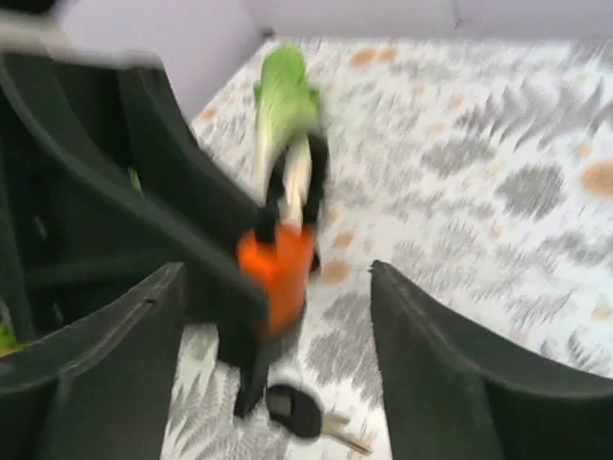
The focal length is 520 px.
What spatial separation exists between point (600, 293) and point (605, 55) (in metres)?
0.283

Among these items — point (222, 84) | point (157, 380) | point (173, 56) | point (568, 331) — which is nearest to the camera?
point (157, 380)

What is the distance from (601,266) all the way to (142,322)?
396mm

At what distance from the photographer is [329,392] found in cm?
43.5

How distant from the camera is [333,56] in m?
0.769

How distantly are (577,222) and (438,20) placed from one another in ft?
1.200

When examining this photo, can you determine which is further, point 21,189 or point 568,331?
point 568,331

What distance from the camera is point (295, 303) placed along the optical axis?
179 millimetres

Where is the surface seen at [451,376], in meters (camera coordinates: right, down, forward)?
(0.021, 0.022, 0.079)

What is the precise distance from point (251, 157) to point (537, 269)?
39.4 cm

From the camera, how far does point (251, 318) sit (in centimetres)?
16.3

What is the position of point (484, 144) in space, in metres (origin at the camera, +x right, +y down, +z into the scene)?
(0.180, -0.087, 0.533)

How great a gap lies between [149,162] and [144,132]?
0.013 metres

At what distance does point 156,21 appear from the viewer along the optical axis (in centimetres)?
79.9

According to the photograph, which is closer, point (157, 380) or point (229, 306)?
point (157, 380)

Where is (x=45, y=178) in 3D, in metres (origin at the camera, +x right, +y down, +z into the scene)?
(-0.087, -0.017, 0.170)

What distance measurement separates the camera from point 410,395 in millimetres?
104

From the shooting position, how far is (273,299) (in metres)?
0.169

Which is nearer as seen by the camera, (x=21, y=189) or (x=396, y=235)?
(x=21, y=189)

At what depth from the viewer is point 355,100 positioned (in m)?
0.674

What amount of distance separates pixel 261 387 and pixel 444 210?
0.359 m

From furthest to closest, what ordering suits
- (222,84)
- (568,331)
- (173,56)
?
(222,84) > (173,56) > (568,331)

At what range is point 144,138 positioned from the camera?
221mm
